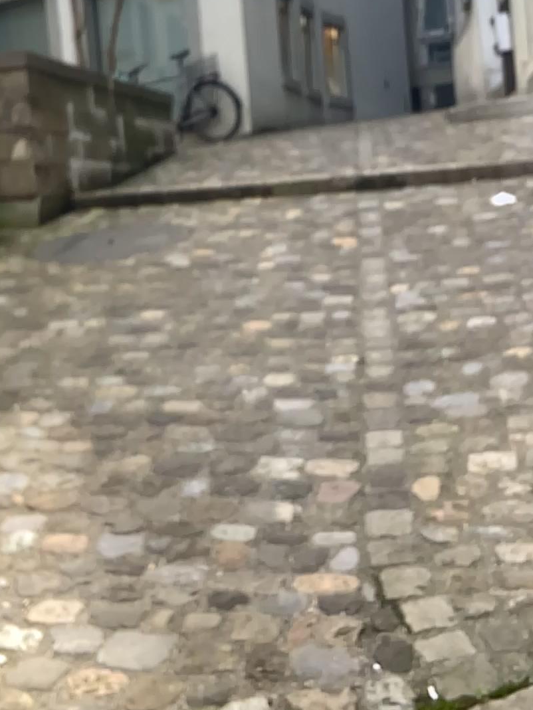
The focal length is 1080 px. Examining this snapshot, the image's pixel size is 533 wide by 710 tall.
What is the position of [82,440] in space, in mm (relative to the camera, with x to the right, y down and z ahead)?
(-444, 205, 2631)

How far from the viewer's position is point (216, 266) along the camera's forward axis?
409cm

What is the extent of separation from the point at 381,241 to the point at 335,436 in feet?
6.13

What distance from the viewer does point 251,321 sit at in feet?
11.1

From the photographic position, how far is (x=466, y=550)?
1.98 m

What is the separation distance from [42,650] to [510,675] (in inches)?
29.1

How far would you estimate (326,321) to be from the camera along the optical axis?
3.33 metres

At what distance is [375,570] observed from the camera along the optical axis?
1.96m

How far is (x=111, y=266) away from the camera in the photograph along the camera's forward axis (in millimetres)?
4214

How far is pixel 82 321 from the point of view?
354 cm

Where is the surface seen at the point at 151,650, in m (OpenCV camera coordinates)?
(-0.18, 0.47, 1.79)

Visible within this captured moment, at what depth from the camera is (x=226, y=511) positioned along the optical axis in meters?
2.24

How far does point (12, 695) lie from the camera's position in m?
1.69

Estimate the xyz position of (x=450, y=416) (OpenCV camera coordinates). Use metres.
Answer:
(0.43, 0.14, 2.54)
